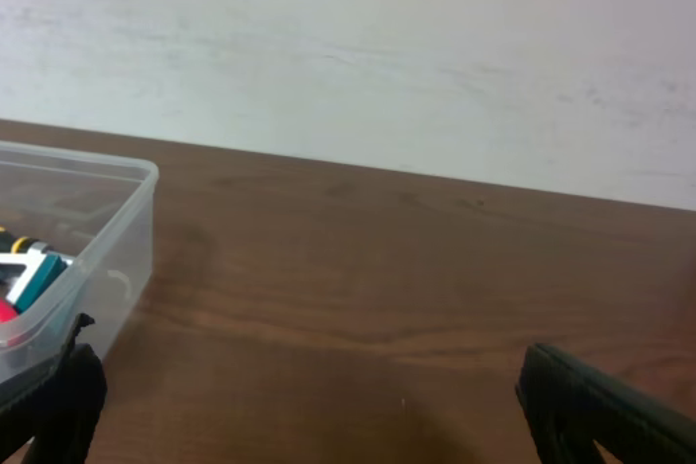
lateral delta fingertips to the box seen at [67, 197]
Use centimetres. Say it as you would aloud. Nineteen centimetres left
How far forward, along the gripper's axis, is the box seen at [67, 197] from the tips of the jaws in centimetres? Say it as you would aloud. Twenty-five centimetres
